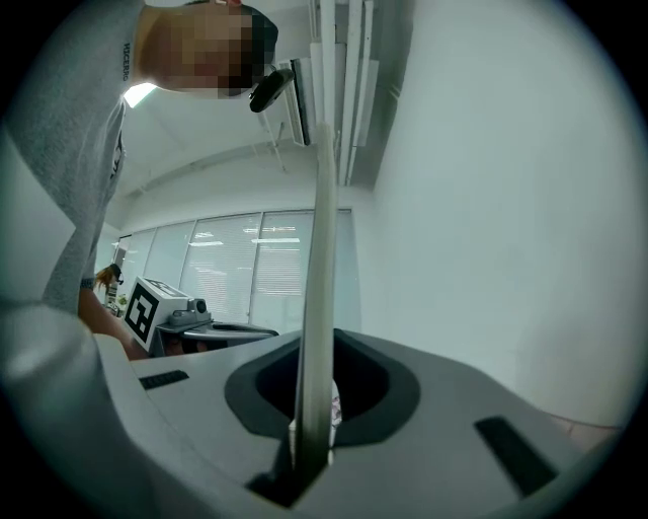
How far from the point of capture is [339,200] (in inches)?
74.06

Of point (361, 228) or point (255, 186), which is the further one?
point (255, 186)

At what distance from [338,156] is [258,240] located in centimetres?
139.6

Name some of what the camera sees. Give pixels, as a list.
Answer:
- notebook (322,294)

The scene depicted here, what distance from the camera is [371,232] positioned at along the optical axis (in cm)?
168.4

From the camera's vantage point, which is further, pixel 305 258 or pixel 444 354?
pixel 305 258

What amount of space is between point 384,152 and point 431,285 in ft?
4.640

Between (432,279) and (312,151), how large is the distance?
8.253 feet

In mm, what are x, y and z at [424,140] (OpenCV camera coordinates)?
(604, -692, 694)

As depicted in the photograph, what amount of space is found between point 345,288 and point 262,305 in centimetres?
88.3

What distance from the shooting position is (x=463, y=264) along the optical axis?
0.514 m

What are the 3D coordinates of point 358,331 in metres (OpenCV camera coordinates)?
(0.324, 0.724, 1.336)

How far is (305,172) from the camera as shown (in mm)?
2078

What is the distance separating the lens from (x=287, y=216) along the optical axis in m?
1.857

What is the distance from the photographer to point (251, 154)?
90.13 inches

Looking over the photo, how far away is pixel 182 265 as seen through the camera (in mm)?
1666

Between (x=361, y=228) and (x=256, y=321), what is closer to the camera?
(x=256, y=321)

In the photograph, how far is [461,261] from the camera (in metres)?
0.527
